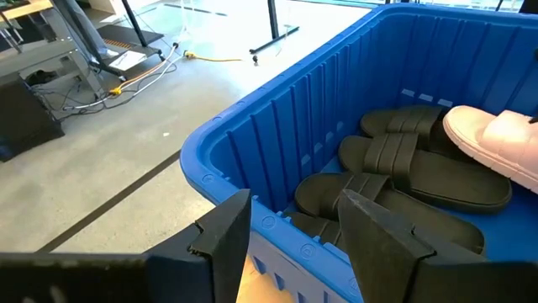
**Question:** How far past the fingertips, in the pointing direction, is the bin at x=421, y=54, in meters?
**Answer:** 0.371 meters

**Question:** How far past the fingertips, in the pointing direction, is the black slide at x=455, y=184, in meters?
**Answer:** 0.237 meters

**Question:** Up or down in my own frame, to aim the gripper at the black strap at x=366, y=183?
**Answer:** down

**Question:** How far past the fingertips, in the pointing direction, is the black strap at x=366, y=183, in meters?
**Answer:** 0.217 meters

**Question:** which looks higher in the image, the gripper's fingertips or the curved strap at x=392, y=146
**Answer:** the curved strap at x=392, y=146

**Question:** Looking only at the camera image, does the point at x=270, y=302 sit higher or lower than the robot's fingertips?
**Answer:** lower

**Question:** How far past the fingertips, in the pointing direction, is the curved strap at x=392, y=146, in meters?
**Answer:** 0.283 meters

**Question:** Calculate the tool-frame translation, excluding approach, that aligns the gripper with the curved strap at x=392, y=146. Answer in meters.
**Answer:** right: 0.167 meters, down: 0.070 meters

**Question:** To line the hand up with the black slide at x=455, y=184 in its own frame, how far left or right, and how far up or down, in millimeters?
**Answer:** right: 240 millimeters, down: 110 millimeters

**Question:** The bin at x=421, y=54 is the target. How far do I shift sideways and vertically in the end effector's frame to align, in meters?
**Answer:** right: 0.232 meters, up: 0.059 meters

